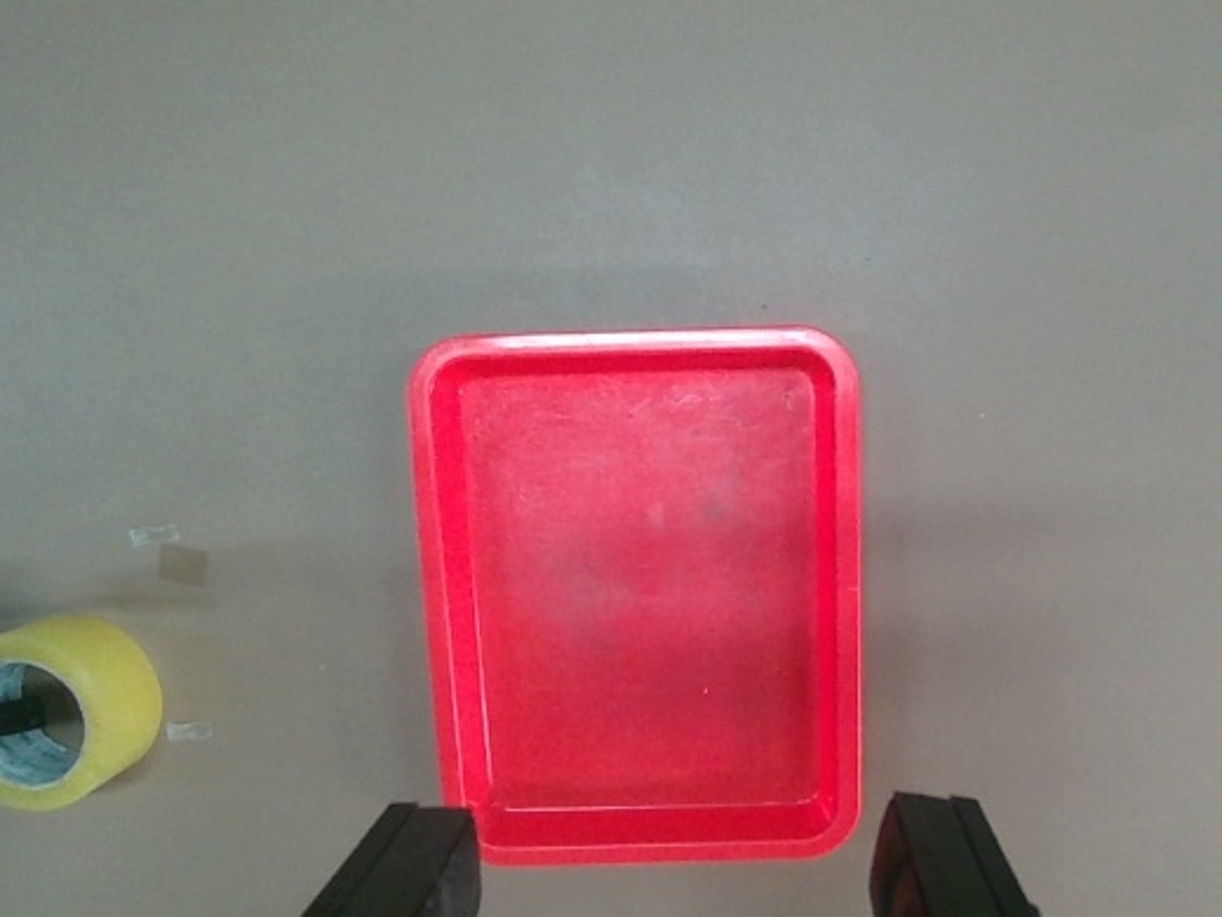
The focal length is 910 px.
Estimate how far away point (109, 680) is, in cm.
55.9
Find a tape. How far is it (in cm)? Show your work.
Pixel: (81, 657)
Edge pixels: (72, 614), (72, 800)
Apparent size = 800 - 614 = 186 px
Real size ≈ 11.5 cm
Depth = focal length · real size / apparent size = 910 · 11.5 / 186 = 56.3 cm
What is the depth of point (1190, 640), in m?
0.59
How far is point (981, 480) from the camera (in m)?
0.57
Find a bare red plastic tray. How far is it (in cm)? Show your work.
Pixel: (638, 501)
Edge pixels: (632, 334), (647, 858)
Apparent size = √((647 - 632)² + (858 - 334)²) = 524 px
Real size ≈ 32.9 cm
Depth = focal length · real size / apparent size = 910 · 32.9 / 524 = 57.1 cm
